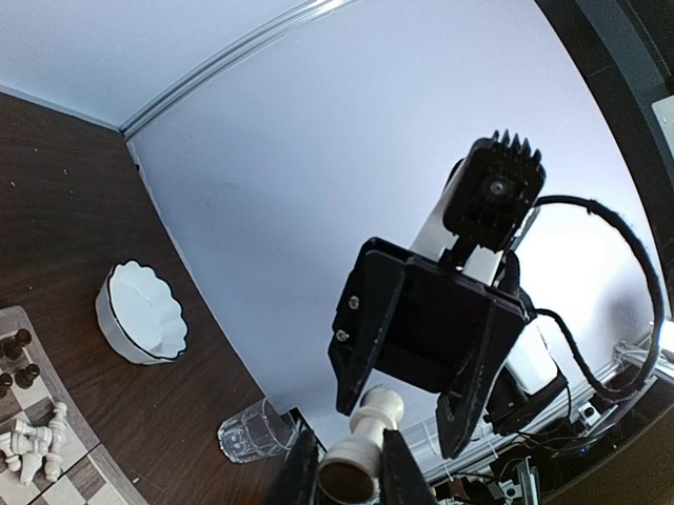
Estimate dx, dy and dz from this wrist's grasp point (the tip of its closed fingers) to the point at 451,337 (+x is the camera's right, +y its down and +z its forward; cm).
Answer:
(5.6, -1.2, 9.4)

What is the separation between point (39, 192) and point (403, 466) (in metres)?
0.488

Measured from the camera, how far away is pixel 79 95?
0.450 metres

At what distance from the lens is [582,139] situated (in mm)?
629

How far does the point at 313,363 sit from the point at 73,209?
1.661 ft

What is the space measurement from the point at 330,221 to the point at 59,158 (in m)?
0.479

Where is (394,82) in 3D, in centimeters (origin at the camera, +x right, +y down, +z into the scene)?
(9.4, -35.8, 63.8)

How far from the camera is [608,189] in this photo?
2.080 ft

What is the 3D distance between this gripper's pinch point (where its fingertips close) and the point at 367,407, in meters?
0.019

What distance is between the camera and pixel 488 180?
0.150m

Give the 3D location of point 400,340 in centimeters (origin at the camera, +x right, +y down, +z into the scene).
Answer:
(3.1, 4.4, 19.7)

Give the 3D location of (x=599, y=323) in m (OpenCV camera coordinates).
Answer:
(0.566, 0.135, 0.650)

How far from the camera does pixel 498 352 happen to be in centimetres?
14.8

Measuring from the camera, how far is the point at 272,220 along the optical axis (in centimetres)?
66.3

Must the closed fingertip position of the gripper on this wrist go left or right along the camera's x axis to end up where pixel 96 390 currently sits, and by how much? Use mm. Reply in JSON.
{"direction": "left", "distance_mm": 260}

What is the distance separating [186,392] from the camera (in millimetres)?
432

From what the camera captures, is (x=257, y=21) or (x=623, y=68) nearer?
(x=257, y=21)

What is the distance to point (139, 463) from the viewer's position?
0.285m

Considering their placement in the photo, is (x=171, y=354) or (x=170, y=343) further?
(x=170, y=343)

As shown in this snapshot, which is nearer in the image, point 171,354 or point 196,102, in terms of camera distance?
point 171,354

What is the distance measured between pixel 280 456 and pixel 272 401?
0.155 metres

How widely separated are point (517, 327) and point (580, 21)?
2448 millimetres

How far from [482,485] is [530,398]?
0.488 meters

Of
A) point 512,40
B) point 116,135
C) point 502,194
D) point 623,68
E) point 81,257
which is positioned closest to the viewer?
point 502,194

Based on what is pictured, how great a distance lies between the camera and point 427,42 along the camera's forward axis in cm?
62.9

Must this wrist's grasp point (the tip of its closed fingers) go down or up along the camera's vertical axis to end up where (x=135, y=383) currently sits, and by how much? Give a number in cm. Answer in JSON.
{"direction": "down", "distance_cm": 8.8}

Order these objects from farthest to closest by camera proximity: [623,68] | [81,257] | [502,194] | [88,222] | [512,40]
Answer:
[623,68]
[512,40]
[88,222]
[81,257]
[502,194]
